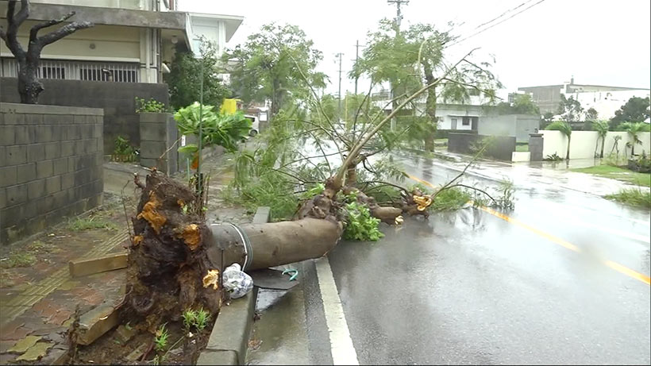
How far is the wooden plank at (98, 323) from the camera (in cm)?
390.6
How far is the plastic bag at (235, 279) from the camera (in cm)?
449.2
